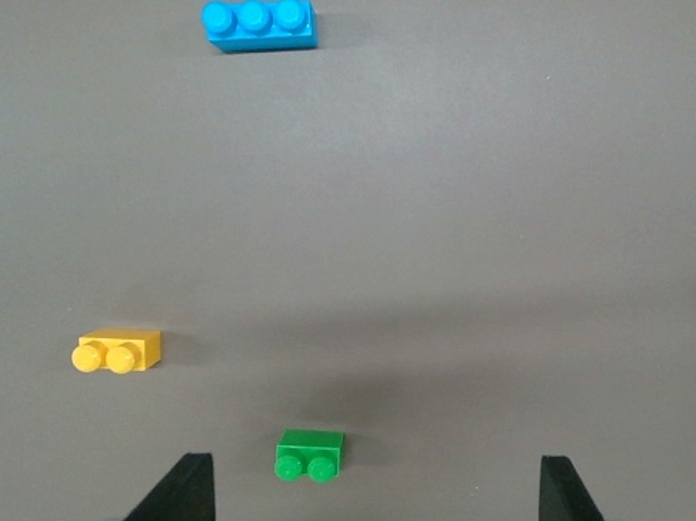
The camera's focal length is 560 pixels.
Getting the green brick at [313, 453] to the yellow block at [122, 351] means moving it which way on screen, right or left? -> left
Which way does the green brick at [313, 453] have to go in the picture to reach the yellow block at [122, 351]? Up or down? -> up
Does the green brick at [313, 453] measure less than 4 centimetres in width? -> nope
